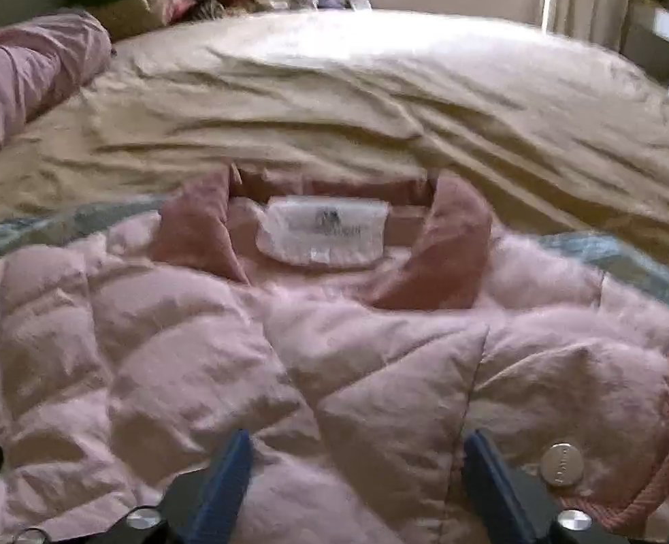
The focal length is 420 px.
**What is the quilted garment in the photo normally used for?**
Keeping the wearer warm

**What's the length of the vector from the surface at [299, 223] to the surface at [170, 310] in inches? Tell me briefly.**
That's roughly 5.6 inches.

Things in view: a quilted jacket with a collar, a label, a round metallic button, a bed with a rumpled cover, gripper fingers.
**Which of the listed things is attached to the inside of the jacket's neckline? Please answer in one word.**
Label

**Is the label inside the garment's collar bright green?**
No, the label inside the collar is white.

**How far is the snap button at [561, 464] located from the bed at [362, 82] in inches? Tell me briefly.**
It's about 23.4 inches.

